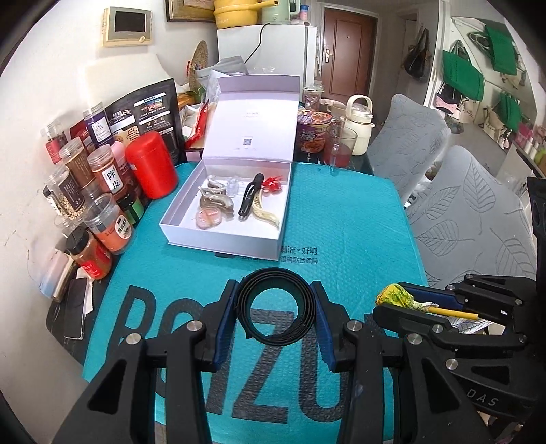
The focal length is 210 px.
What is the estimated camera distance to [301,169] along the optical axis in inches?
20.67

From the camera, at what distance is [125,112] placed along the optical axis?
1.230 ft

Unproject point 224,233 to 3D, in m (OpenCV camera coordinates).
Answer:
(-0.077, 0.004, 0.333)

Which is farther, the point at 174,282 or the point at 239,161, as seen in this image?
the point at 239,161

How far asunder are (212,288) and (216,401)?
0.185 m

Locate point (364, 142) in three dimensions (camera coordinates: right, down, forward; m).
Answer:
(0.289, -0.277, 0.569)

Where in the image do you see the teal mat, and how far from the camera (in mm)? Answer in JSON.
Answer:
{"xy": [341, 218], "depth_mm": 426}

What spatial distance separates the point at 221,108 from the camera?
0.490m

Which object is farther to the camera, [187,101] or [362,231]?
[187,101]

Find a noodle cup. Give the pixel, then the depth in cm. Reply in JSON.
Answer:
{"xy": [312, 131], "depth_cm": 54.7}

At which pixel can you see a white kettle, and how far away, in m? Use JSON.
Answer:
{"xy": [358, 124], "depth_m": 0.522}

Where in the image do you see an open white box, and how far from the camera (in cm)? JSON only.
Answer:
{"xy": [191, 235], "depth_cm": 35.0}

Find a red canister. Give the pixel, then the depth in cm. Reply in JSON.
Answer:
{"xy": [152, 166], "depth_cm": 41.0}

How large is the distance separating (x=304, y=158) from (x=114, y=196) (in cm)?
52.2

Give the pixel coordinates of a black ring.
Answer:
(274, 283)

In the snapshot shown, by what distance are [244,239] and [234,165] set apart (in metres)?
0.234

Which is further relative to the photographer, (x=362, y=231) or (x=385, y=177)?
(x=385, y=177)

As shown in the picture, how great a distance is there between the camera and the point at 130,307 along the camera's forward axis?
0.295m

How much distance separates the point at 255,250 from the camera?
352mm

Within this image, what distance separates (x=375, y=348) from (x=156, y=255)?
0.406 m

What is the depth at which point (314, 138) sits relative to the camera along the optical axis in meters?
0.568

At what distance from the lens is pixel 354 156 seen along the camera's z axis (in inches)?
24.11

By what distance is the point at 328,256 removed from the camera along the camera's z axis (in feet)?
1.212
